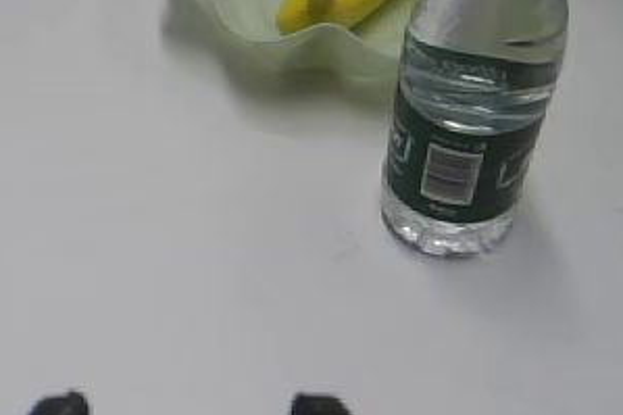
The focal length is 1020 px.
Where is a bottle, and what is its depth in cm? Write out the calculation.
Position in the image: (484, 44)
Opposite edges: (407, 29), (556, 76)
Size in pixels = √((556 - 407)² + (76 - 29)²) = 156 px
Real size ≈ 5.6 cm
Depth = focal length · real size / size in pixels = 1020 · 5.6 / 156 = 36.6 cm
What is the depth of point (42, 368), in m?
0.416
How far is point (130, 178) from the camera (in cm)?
48.8
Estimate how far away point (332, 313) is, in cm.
42.8
